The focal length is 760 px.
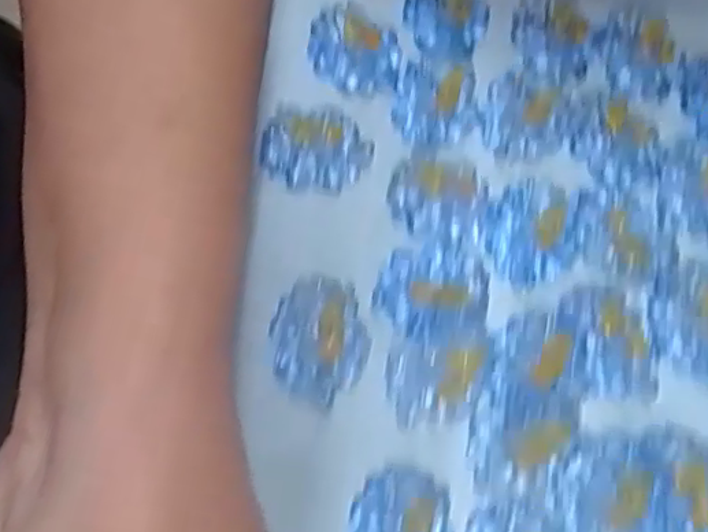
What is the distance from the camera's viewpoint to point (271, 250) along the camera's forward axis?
261mm

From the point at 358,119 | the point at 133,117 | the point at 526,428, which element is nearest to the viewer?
the point at 133,117

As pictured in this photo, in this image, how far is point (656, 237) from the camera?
0.270 metres

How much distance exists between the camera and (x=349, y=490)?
0.811 ft

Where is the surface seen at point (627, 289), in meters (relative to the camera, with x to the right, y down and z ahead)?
(0.092, 0.007, 0.263)

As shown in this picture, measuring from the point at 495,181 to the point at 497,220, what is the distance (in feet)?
0.047

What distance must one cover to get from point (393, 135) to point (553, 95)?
0.196 feet

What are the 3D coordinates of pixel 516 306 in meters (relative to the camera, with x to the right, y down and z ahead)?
(0.054, 0.012, 0.259)

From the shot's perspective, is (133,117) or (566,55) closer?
(133,117)

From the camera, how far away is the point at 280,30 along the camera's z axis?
0.282 m

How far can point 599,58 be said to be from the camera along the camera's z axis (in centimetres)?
28.1

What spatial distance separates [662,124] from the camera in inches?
10.93

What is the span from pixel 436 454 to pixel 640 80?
15.4cm

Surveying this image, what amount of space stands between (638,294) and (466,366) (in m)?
0.068

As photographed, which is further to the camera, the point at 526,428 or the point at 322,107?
the point at 322,107

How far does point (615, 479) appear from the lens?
0.247m

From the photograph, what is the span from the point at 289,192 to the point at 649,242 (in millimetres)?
127

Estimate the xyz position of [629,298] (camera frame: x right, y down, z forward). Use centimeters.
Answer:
(9.2, 0.9, 26.2)

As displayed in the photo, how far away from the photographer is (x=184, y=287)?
0.472 ft

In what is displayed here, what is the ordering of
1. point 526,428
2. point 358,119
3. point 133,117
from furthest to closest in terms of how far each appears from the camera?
point 358,119, point 526,428, point 133,117

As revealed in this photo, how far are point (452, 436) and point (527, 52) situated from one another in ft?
0.465

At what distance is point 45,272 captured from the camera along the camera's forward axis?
151 millimetres
